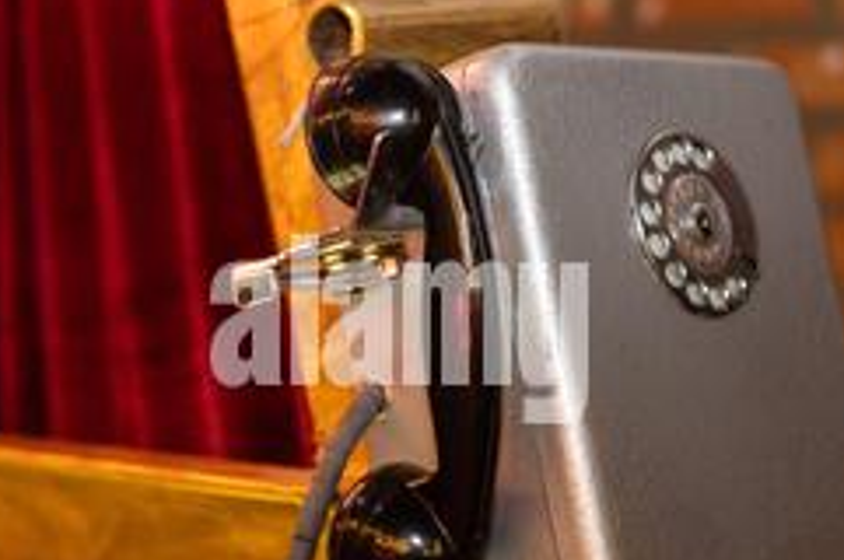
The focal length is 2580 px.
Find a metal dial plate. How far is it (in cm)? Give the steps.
Location: (695, 225)
Opposite edges: (663, 134), (730, 313)
Apparent size = sqrt((730 - 663)^2 + (313 - 134)^2) = 191 px
Physical size: about 9.1 cm
Depth = focal length * physical size / apparent size = 2580 * 9.1 / 191 = 122.9 cm
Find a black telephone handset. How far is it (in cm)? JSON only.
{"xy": [422, 176], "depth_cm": 119.0}
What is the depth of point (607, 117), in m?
1.207
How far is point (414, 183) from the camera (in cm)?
119.1
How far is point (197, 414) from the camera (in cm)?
153.7
